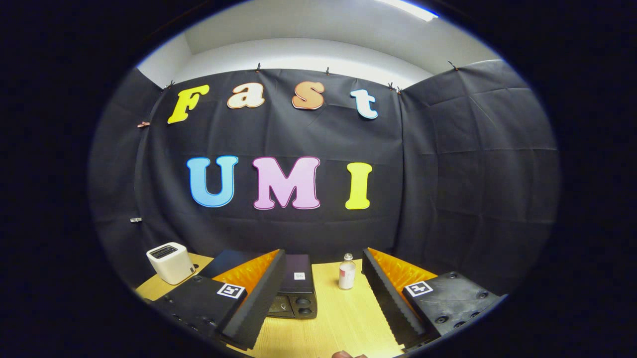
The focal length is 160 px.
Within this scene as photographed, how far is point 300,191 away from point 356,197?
0.328 metres

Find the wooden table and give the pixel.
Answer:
(343, 323)

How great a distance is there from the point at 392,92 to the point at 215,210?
158.2cm

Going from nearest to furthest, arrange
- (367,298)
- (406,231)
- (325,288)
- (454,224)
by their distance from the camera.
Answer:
(367,298) → (325,288) → (454,224) → (406,231)

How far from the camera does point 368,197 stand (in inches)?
37.95

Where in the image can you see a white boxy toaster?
(170, 262)

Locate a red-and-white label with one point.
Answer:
(347,272)

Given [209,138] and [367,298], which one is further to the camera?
[209,138]

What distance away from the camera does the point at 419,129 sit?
3.044 ft

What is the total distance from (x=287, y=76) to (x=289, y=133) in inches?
19.73

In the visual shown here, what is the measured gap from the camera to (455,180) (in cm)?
69.5

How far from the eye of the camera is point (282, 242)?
2.720 ft

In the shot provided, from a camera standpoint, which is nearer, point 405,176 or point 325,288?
point 325,288

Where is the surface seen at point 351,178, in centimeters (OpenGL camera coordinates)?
(16.4, 4.6, -93.6)

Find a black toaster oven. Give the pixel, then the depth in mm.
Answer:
(296, 288), 312 mm

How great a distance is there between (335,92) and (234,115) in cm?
66.4

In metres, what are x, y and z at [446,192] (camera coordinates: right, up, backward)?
(0.716, -0.047, -0.749)

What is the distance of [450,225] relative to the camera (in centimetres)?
69.8

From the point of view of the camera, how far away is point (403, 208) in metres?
1.017

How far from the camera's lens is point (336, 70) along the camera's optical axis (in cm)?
97.4

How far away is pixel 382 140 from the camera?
3.301 feet
